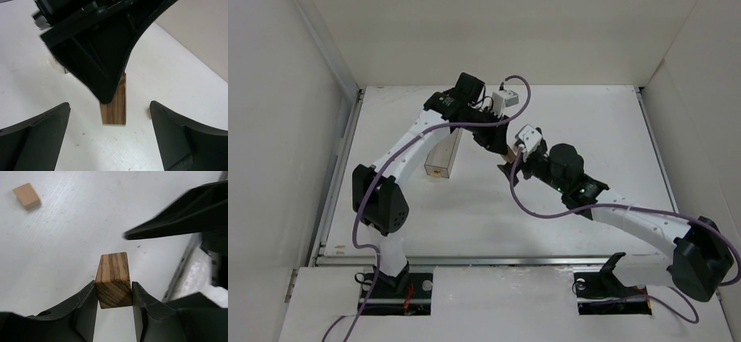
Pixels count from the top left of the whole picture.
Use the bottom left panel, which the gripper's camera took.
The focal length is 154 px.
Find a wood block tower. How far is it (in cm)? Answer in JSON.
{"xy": [112, 270], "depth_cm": 14.1}
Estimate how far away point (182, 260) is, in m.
0.446
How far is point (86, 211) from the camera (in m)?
0.324
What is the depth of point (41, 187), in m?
0.287
